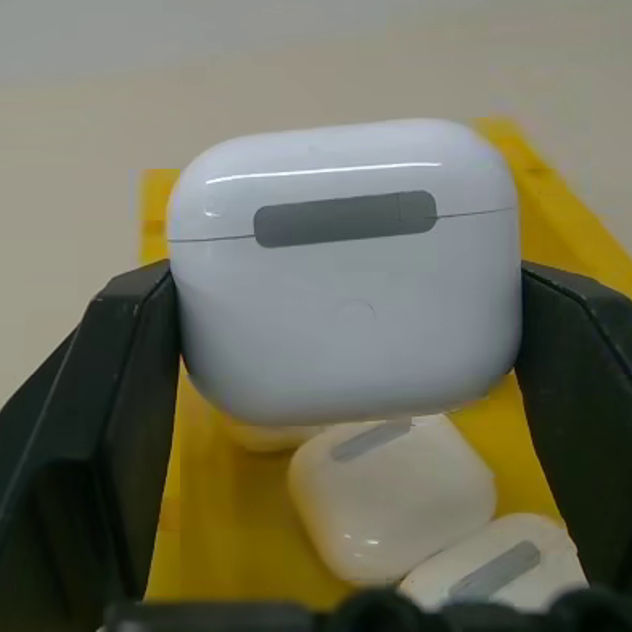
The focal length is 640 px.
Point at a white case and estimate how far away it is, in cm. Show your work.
Pixel: (344, 258)
Opposite edges: (178, 291), (517, 255)
Size in the image = √((517 - 178)² + (291 - 255)²) = 341 px
Actual size ≈ 4.7 cm
Distance = focal length · actual size / size in the image = 640 · 4.7 / 341 = 8.8 cm
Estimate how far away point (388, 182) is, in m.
0.085
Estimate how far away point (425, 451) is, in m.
0.167
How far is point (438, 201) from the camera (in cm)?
8.5
